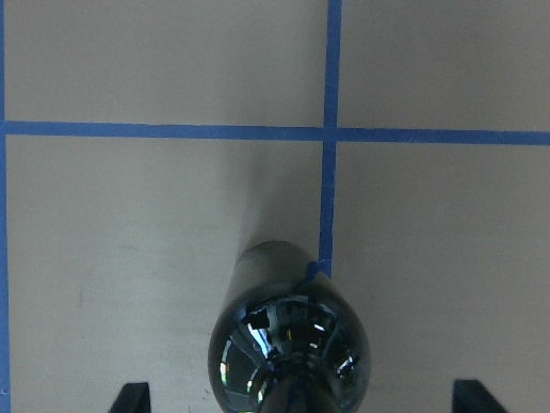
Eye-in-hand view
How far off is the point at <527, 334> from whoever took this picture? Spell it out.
thirty-eight centimetres
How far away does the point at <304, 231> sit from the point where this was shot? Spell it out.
thirty-six centimetres
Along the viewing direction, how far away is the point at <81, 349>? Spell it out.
thirty-seven centimetres
